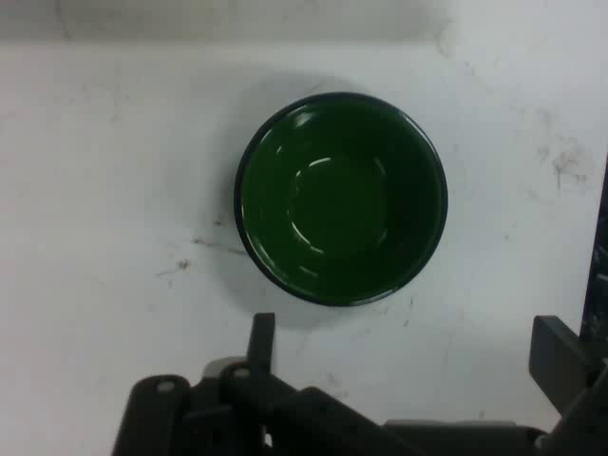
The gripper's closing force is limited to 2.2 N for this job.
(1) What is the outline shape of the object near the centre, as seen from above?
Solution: Its outline is round.
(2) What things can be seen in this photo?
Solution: A green bowl with a dark rim, a marked white surface and parts of a black gripper are in view.
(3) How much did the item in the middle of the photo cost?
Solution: Can't tell from the photo.
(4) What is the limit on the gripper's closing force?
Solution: The closing force is limited to 2.2 N.
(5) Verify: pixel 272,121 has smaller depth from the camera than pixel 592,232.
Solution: yes
